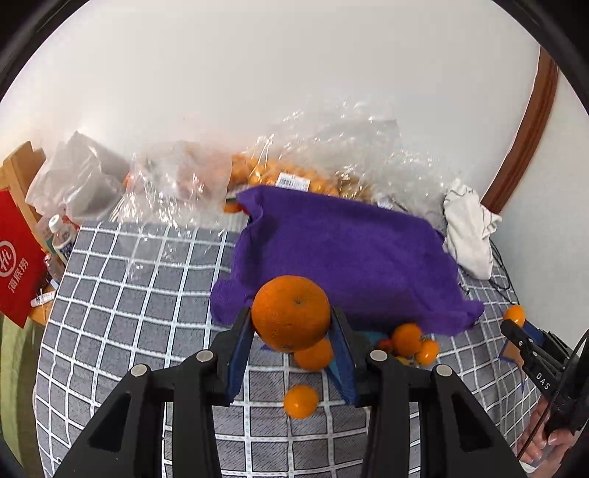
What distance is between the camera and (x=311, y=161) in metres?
0.402

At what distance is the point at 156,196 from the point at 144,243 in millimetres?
70

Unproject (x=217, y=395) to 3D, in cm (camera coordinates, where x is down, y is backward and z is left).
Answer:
(4.6, -6.1, 2.4)

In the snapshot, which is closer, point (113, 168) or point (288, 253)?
point (288, 253)

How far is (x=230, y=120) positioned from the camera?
15.05 inches

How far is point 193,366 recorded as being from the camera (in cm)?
6.6

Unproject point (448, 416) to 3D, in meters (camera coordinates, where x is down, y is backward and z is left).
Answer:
(0.047, -0.041, -0.046)

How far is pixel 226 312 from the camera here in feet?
0.713

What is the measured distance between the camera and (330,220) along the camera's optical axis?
1.194 ft

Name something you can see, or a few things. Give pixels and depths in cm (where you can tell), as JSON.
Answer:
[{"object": "purple towel", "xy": [342, 253], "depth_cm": 32.4}, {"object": "red bag", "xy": [16, 257]}]

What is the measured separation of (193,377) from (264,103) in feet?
1.465

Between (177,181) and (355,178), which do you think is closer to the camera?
(177,181)

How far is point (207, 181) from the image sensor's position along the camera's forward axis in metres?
0.314

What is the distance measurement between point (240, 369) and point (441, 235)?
1.483 ft

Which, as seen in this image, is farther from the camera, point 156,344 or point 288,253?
point 288,253

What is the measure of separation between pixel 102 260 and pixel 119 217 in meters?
0.067

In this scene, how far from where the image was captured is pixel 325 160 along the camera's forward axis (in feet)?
1.331

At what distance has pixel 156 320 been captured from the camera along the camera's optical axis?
0.213 m
